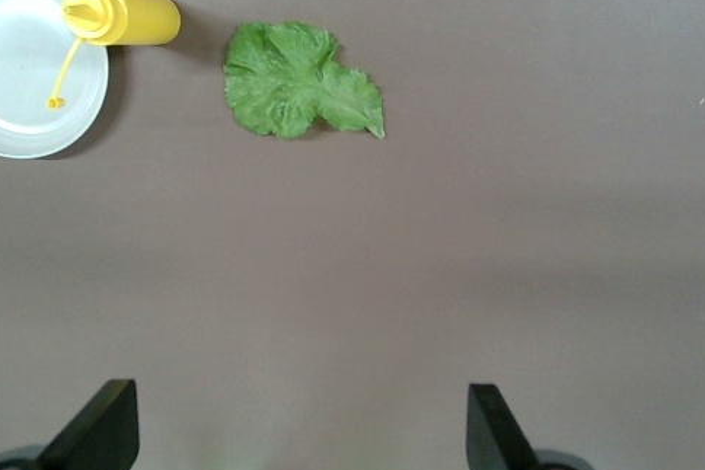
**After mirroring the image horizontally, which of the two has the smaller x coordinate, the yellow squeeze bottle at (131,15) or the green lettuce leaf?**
the green lettuce leaf

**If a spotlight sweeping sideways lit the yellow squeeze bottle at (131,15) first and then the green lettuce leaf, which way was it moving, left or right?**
right

